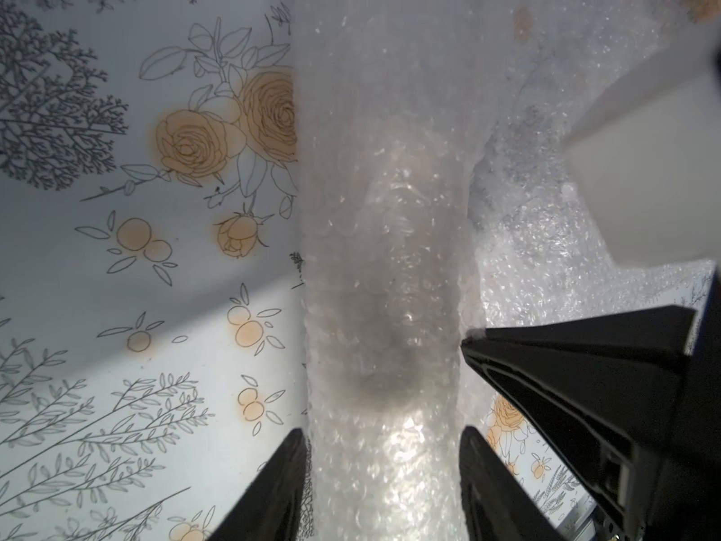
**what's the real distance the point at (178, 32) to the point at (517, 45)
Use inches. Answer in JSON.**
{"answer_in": 7.8}

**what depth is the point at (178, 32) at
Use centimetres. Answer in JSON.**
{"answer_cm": 13.0}

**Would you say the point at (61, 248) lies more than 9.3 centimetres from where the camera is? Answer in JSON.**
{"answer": true}

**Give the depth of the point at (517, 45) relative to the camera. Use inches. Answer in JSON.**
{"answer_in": 7.7}

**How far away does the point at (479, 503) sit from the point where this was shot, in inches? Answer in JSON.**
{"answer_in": 3.0}

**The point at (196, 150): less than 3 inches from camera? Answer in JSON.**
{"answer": false}

